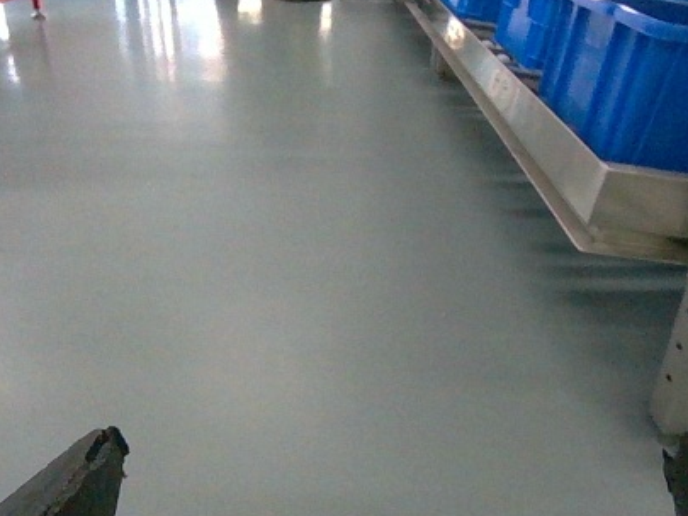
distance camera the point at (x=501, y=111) It's roughly 45.8 in from the lens.
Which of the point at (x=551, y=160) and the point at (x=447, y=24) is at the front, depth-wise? The point at (x=551, y=160) is nearer.
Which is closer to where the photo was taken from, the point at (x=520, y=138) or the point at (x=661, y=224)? The point at (x=661, y=224) is nearer.
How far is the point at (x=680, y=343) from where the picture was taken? Maybe 33.3 in.
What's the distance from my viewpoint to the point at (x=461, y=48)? Estimated at 58.6 in.
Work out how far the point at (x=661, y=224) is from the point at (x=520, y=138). 12.4 in
